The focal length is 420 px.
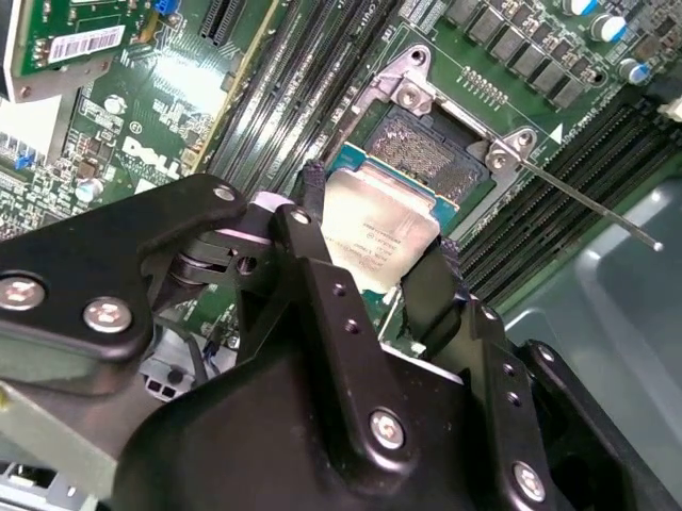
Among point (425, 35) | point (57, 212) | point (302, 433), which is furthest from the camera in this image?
point (57, 212)

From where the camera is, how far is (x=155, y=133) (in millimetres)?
180

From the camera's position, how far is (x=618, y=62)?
0.510 ft

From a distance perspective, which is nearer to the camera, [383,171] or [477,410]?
[477,410]

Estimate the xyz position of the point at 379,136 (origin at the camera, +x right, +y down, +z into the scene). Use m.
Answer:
(0.017, -0.048, 0.173)

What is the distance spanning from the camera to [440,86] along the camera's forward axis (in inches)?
6.44

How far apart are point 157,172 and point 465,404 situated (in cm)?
16.5

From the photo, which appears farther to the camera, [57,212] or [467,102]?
[57,212]

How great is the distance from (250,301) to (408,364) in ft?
0.141

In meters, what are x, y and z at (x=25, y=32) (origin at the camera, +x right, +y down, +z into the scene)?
(-0.072, -0.051, 0.096)

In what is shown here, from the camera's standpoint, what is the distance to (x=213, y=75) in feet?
0.543

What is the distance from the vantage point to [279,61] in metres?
0.159

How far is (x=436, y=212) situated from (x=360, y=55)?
0.217 ft

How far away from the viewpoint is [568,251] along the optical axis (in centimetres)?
20.1

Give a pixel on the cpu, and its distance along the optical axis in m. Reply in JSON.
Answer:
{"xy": [373, 247], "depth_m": 0.150}

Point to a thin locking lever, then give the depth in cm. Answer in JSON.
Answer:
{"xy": [562, 186], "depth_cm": 14.8}

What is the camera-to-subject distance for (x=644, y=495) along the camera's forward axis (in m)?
0.078

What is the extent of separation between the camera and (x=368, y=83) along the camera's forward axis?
0.535 feet

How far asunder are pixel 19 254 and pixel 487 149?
162mm
